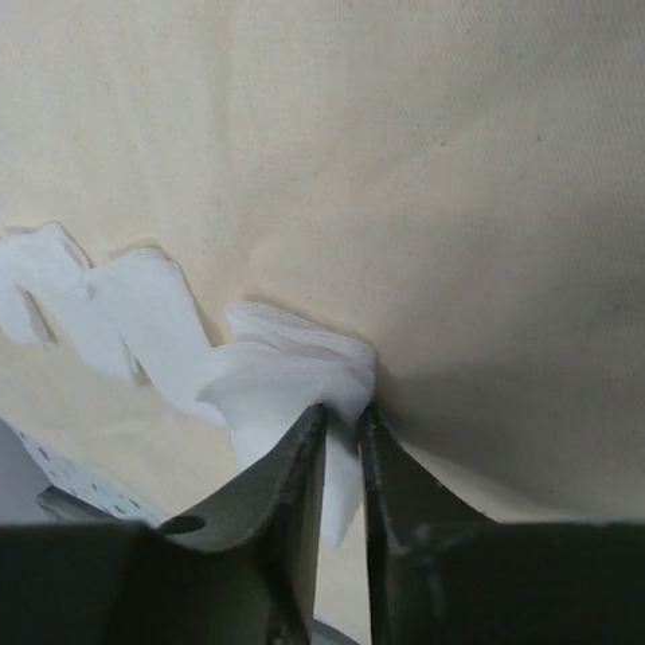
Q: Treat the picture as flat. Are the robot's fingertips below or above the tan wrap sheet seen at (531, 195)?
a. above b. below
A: b
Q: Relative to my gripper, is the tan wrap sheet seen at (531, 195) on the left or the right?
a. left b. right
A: b
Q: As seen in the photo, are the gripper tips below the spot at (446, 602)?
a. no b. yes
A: a
